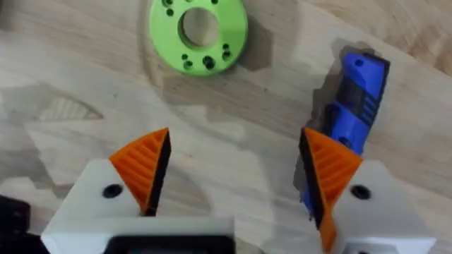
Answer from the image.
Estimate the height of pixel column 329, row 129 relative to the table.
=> 0.029 metres
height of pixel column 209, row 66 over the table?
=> 0.019 metres
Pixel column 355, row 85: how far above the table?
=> 0.033 metres
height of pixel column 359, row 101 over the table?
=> 0.036 metres
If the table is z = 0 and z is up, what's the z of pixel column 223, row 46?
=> 0.017 metres
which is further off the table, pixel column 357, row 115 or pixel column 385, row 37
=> Pixel column 357, row 115
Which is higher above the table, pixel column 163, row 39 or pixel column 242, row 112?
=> Pixel column 163, row 39
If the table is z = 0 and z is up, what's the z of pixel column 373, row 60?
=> 0.033 metres
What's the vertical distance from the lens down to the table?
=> 0.261 metres
